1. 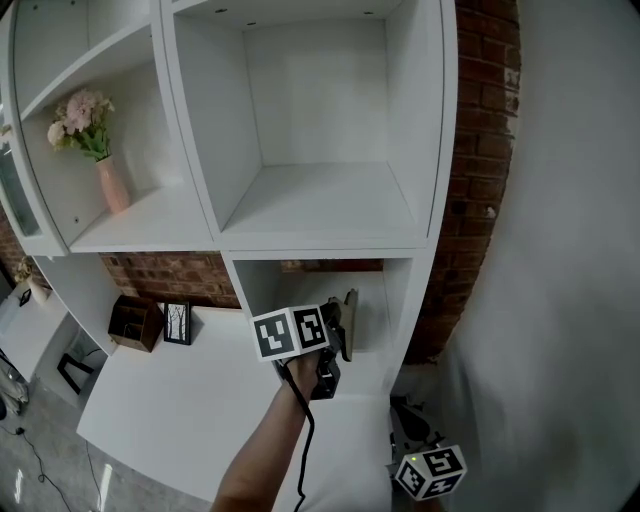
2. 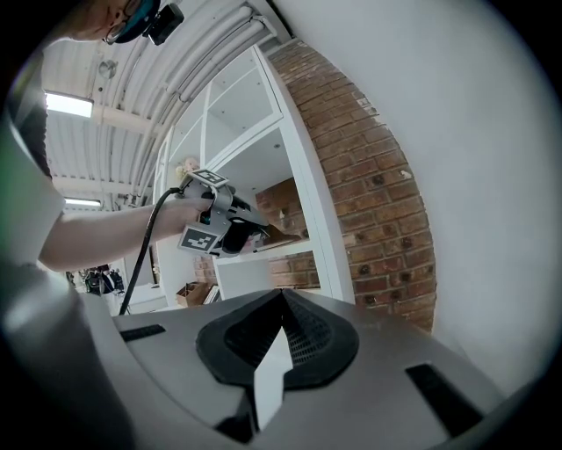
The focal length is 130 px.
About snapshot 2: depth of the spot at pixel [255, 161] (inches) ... 13.0
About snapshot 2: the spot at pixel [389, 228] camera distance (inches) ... 14.8
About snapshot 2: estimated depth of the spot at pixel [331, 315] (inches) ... 2.5
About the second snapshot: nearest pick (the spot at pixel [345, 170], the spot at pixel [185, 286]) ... spot at pixel [345, 170]
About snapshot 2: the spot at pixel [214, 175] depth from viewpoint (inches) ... 9.6
